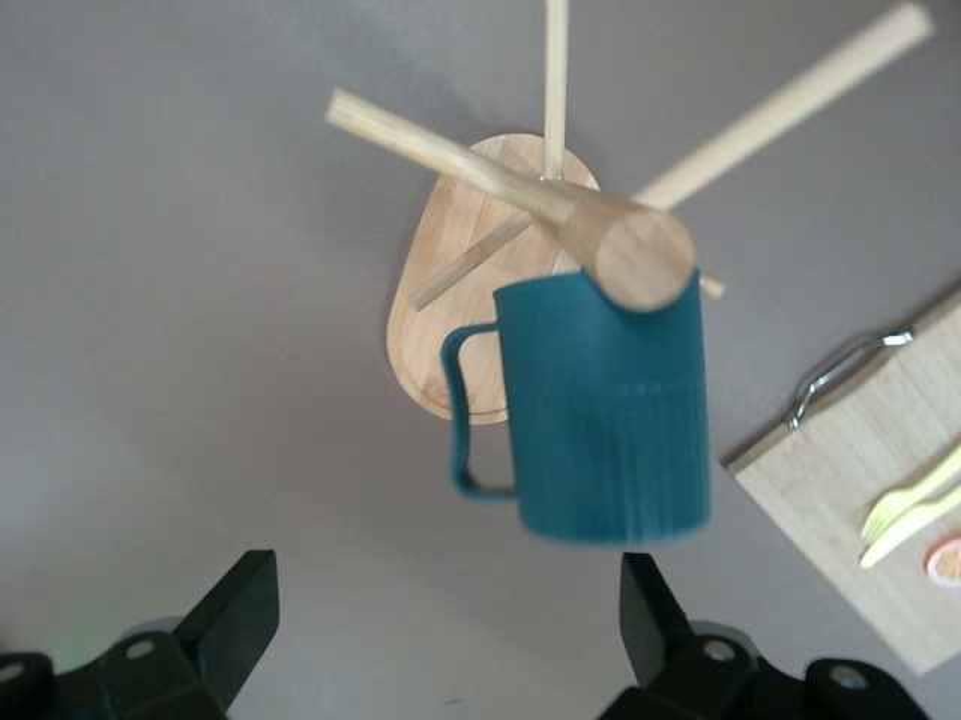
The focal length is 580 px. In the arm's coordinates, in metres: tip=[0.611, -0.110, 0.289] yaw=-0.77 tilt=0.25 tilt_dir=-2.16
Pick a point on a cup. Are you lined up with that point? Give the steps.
Cup: at (605, 390)
Spot straight below the gripper: (452, 323)
Gap right in the picture ≈ 0.053 m
Gap up in the picture ≈ 0.042 m, ignoring height (the point only appears below the landing spot because of the viewpoint)
Picture right, in the arm's axes = (cos(yaw), sin(yaw)) = (cos(-0.77), sin(-0.77)) = (0.718, -0.696)
Picture up, in the arm's axes = (-sin(yaw), cos(yaw)) = (0.696, 0.718)
Move = gap right × picture right + gap up × picture up = 0.053 × (0.718, -0.696) + 0.042 × (0.696, 0.718) = (0.067, -0.007) m
Goal = tip + move = (0.611, -0.110) + (0.067, -0.007) = (0.678, -0.117) m
Distance to move = √(0.067² + (-0.007)²) = 0.067 m
Lined up (within 0.02 m)? 0.067 ≥ 0.02, so no
